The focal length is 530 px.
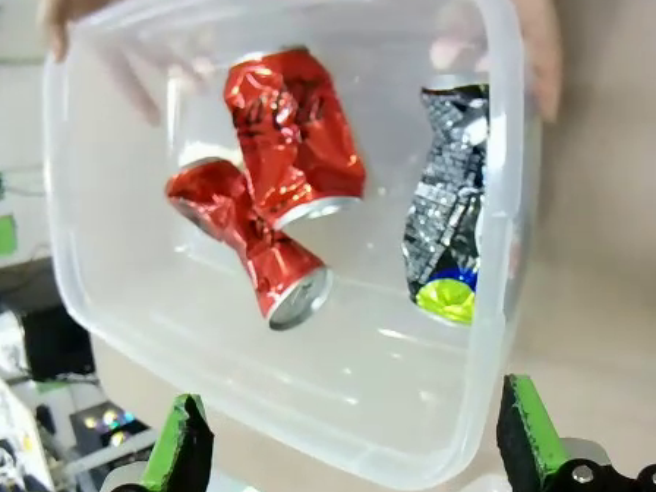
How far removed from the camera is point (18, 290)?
1.744m

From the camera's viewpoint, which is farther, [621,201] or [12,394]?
[12,394]

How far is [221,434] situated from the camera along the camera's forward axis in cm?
59.2

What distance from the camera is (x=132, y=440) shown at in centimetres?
201.5

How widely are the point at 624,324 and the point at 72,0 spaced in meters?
0.412

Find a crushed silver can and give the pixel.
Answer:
(453, 218)

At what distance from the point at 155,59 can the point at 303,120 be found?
14.7cm

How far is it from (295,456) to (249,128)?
35.9 cm

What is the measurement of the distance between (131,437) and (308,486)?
185.8cm

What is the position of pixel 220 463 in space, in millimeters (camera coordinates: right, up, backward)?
(-133, -265, -609)

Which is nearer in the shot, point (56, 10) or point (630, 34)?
point (630, 34)

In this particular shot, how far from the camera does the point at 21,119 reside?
8.089 ft

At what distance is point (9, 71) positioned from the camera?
2357 mm

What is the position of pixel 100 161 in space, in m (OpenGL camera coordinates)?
(-0.167, 0.063, -0.367)

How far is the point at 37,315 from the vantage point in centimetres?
154.1

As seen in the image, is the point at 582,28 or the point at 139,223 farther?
the point at 139,223

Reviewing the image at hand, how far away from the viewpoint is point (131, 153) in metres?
0.385

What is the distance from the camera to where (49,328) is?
157.6 centimetres
